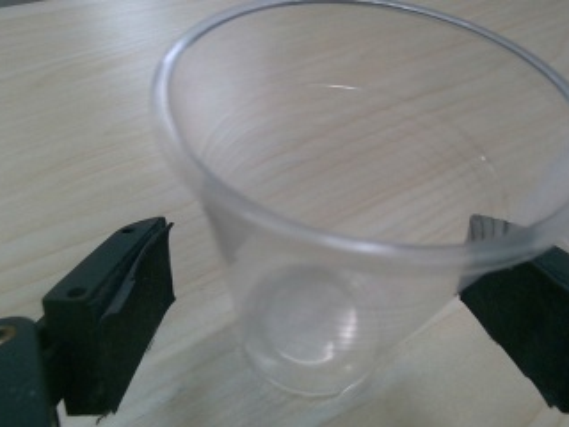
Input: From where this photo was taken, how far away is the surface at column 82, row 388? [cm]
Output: 6.5
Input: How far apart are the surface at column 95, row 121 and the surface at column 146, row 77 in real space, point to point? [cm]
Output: 4.7
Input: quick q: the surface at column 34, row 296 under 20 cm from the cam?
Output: yes
